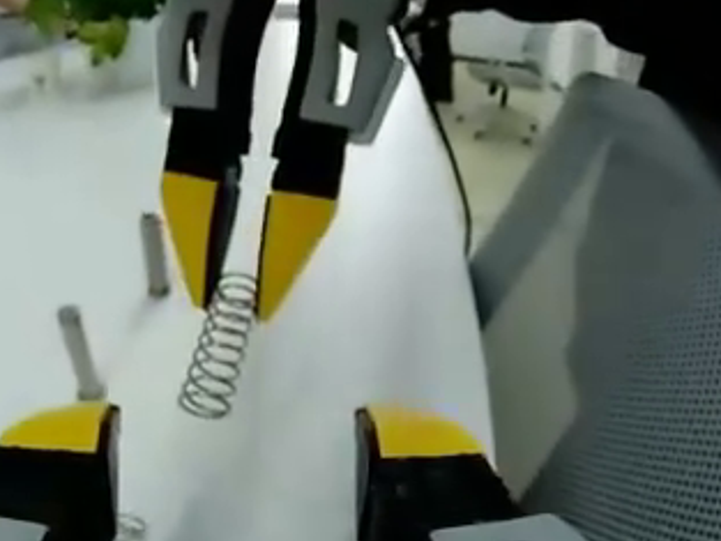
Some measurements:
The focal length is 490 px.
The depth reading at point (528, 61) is 3887 mm.
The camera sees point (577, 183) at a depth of 290 mm.
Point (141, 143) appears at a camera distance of 526 mm.
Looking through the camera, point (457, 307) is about 323 mm away.
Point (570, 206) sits 295 mm from the camera.
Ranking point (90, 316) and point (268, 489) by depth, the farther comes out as point (90, 316).
